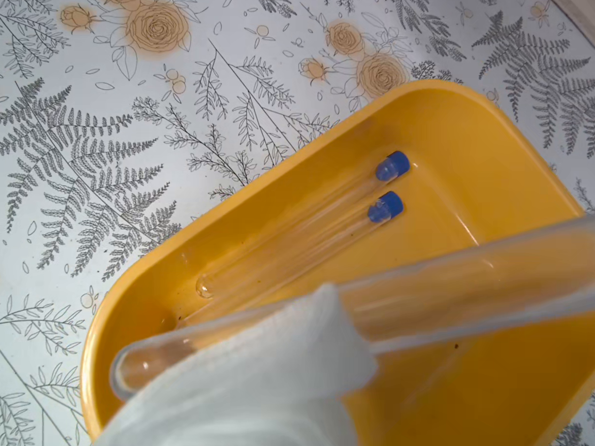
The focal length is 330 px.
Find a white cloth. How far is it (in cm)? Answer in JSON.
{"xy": [239, 422], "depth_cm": 7.9}
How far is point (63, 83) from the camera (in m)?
0.263
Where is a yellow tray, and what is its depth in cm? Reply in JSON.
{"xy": [462, 408], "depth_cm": 19.8}
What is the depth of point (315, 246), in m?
0.240
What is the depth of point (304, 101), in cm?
28.1
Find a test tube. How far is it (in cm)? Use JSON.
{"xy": [278, 267], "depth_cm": 23.5}
